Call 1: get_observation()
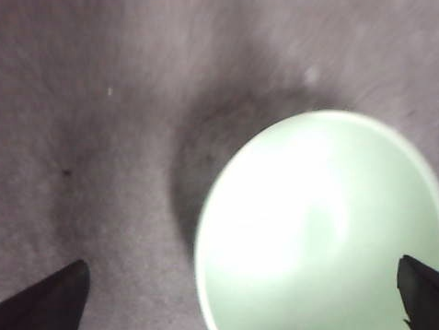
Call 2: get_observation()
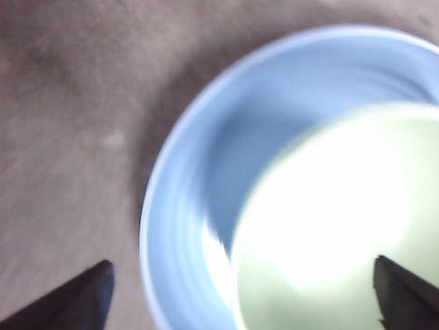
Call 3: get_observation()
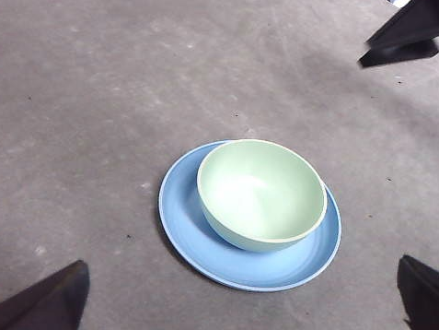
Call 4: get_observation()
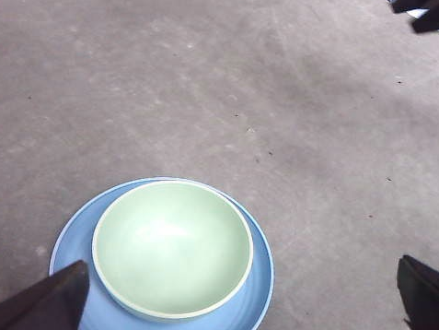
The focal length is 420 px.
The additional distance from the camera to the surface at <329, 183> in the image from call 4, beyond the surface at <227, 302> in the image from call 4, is 154 mm.
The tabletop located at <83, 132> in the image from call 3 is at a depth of 518 mm.
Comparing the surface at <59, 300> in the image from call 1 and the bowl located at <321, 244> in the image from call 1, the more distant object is the bowl located at <321, 244> in the image from call 1.
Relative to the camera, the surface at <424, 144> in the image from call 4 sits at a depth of 618 mm.
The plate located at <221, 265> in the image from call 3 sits 413 mm from the camera.
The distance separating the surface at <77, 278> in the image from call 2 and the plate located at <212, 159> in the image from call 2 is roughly 106 mm.
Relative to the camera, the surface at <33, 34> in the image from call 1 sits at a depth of 215 mm.
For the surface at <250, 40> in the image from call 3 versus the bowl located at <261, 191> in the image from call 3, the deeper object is the surface at <250, 40> in the image from call 3.
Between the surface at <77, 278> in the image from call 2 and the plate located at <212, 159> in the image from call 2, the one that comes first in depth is the surface at <77, 278> in the image from call 2.
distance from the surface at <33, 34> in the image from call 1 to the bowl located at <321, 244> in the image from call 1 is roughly 192 mm
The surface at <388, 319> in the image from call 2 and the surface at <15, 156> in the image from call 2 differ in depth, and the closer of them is the surface at <388, 319> in the image from call 2.
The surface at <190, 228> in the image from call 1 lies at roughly 232 mm from the camera.
